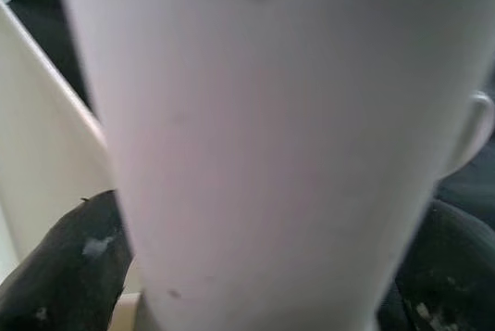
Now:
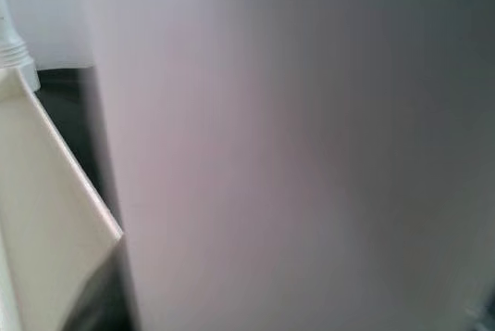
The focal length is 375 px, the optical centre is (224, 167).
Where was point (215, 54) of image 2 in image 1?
out of view
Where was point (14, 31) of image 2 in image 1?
out of view
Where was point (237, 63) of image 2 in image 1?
out of view
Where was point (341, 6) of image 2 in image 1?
out of view
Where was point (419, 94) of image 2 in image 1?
out of view
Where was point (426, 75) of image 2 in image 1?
out of view
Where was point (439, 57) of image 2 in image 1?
out of view
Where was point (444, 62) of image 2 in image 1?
out of view
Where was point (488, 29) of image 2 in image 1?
out of view
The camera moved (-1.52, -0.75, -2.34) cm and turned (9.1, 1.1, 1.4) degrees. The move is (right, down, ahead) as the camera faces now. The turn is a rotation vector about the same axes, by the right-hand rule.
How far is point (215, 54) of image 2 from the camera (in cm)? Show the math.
Match in image 1: out of view, so can't triangulate
Depth ≈ 5.2 cm
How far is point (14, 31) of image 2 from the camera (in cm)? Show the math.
Match in image 1: out of view, so can't triangulate
Depth ≈ 43.2 cm
